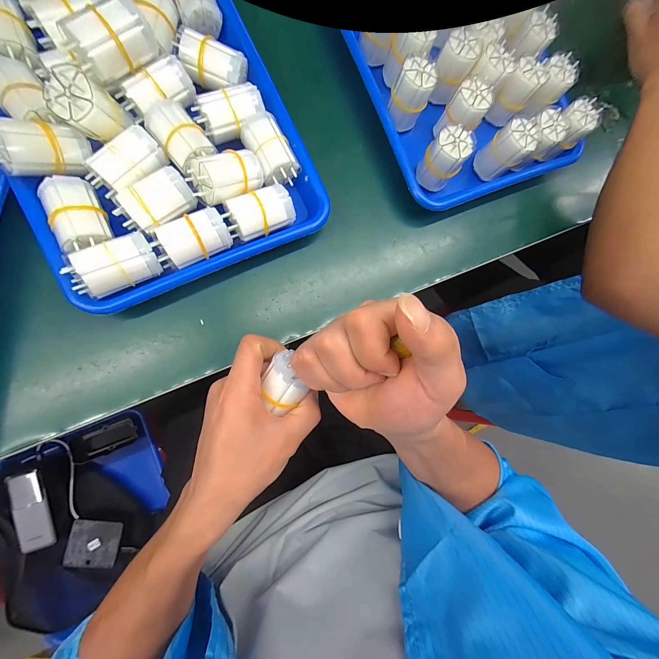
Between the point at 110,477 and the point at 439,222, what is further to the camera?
the point at 110,477

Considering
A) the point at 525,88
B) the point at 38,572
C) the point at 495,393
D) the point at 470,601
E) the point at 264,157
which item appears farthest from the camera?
the point at 495,393

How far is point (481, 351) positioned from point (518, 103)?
17.01 inches

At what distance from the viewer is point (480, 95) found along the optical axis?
29.3 centimetres

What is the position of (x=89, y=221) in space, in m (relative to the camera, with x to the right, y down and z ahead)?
(-0.198, -0.089, 0.240)

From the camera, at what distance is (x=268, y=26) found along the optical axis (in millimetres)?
312

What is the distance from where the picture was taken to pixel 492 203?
36.3 centimetres

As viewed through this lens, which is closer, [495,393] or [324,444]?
[324,444]

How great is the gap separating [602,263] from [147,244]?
45.8 cm

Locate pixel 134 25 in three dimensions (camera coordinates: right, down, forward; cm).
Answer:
(-15.4, -24.0, 22.9)

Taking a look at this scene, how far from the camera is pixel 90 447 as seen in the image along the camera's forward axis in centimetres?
53.1

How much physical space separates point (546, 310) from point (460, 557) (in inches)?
17.76

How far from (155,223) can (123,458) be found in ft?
1.64

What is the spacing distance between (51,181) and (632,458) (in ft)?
2.87

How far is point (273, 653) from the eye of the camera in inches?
8.78

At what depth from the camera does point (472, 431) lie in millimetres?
1138

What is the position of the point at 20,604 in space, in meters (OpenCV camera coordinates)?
(-0.471, 0.419, 0.442)

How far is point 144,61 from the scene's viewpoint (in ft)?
0.83

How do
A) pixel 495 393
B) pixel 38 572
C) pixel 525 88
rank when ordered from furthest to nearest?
pixel 495 393 → pixel 38 572 → pixel 525 88

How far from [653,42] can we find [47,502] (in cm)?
103.3

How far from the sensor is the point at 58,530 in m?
0.49

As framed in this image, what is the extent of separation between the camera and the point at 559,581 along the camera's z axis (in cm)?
20.7
